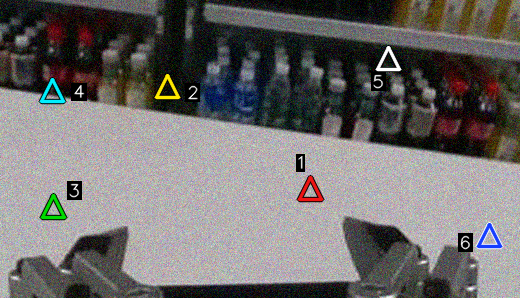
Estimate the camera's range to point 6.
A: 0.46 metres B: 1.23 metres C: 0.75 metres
A
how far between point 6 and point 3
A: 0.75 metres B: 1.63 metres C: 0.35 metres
C
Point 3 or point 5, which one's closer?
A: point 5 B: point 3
B
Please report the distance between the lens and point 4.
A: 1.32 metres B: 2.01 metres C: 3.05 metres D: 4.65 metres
A
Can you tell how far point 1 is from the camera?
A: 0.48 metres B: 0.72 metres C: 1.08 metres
A
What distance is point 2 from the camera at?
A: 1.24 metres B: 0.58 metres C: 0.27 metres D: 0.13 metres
A
